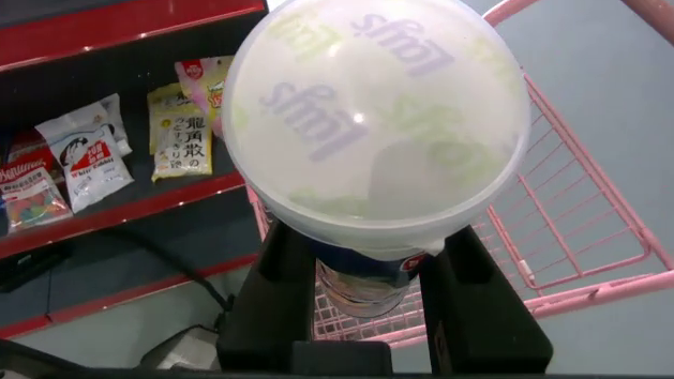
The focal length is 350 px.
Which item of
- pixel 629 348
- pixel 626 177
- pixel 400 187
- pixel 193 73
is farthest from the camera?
pixel 626 177

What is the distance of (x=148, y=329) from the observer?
1.12 m

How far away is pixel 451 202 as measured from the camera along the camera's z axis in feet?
0.21

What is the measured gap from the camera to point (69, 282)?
1.12 meters

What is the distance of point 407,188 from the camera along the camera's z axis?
6.4cm

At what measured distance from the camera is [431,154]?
65mm

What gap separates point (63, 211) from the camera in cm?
75.6

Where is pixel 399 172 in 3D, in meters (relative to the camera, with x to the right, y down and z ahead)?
(0.011, -0.003, 0.064)

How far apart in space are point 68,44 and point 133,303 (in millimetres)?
976

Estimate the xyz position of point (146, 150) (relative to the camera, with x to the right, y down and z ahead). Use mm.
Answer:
(-437, -90, 814)

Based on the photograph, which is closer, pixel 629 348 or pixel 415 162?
pixel 415 162

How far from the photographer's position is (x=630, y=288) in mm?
374

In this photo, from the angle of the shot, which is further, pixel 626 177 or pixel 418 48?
pixel 626 177

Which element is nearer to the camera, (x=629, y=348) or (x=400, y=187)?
(x=400, y=187)

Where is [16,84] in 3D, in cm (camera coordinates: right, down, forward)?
(-70.1, -23.2, 77.8)

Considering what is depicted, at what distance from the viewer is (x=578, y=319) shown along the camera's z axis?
1.04 m

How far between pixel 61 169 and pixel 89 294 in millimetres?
535

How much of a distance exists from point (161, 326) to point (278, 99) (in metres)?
1.27

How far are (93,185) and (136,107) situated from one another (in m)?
0.22

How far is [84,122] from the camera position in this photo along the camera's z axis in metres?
0.79

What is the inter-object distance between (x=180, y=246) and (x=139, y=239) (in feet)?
0.47

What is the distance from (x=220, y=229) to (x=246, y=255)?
0.13 metres

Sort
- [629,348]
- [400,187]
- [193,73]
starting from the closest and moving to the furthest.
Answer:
[400,187]
[193,73]
[629,348]
